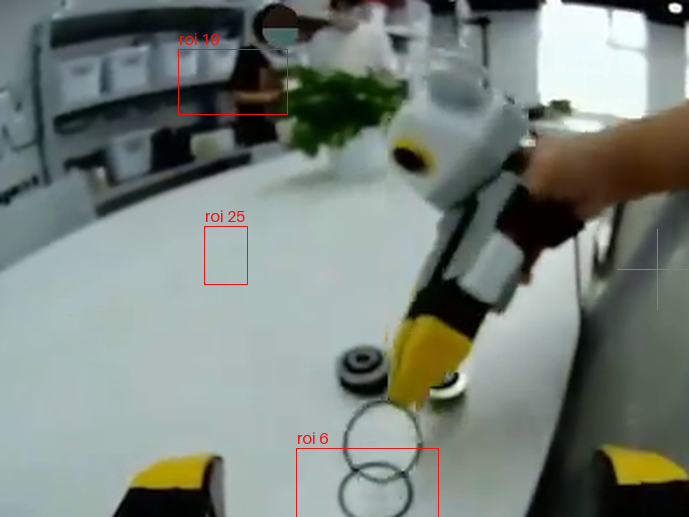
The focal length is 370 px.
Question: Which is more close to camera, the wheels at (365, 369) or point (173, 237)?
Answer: Looks like the wheels at (365, 369).

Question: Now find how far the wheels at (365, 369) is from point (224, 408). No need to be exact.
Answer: Roughly 5 inches in a straight line.

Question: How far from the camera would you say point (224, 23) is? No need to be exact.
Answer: It's roughly 91 inches from the lens.

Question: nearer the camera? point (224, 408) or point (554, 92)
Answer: It looks like point (224, 408) is nearer.

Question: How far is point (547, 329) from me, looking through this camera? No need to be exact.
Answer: About 12 inches.

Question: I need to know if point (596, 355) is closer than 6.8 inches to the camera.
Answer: No.

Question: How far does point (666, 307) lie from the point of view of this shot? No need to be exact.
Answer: About 8 inches from the camera.

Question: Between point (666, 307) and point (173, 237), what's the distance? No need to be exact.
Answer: It comes to 30 inches.

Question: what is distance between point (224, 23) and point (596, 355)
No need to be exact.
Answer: Roughly 117 inches in a straight line.

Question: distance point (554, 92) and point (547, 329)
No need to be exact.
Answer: That's roughly 198 inches.

